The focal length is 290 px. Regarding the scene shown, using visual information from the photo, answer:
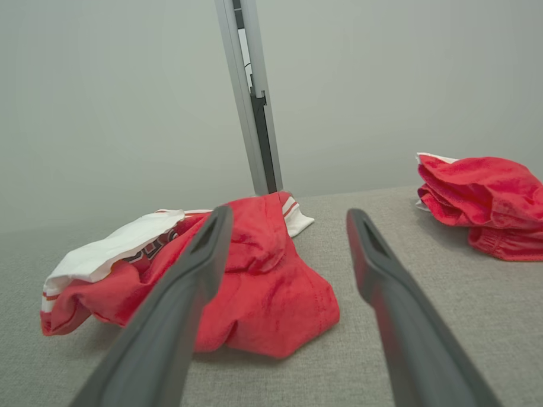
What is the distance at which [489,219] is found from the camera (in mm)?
238

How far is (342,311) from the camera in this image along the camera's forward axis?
232 mm

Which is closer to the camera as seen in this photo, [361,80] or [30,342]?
[30,342]

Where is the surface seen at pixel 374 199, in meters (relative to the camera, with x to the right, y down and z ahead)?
(0.151, -0.006, 0.412)

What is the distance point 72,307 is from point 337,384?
19.0 centimetres

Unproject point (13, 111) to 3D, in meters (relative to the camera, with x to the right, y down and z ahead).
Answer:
(-0.632, -0.225, 0.726)

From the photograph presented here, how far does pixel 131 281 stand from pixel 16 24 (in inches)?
30.34

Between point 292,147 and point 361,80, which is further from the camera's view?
point 292,147

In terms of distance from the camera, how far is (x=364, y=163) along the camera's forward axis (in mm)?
718

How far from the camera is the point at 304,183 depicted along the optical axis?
764mm

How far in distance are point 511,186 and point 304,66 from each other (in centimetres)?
48.1

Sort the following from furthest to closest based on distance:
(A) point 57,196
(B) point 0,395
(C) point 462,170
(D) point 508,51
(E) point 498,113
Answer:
(A) point 57,196, (E) point 498,113, (D) point 508,51, (C) point 462,170, (B) point 0,395

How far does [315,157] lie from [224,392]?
603 mm

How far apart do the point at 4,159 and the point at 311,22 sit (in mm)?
852

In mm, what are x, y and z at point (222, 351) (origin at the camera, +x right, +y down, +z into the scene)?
(-37, 112, 222)

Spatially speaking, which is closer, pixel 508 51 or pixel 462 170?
pixel 462 170

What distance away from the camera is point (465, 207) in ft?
0.865

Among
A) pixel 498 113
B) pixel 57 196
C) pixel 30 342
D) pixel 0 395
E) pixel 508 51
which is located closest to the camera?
pixel 0 395

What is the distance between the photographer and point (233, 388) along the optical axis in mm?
195

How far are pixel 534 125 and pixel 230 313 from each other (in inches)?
32.28

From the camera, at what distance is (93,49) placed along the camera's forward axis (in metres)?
0.653

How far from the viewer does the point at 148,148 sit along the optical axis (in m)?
0.746

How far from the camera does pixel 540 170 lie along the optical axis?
2.186 ft
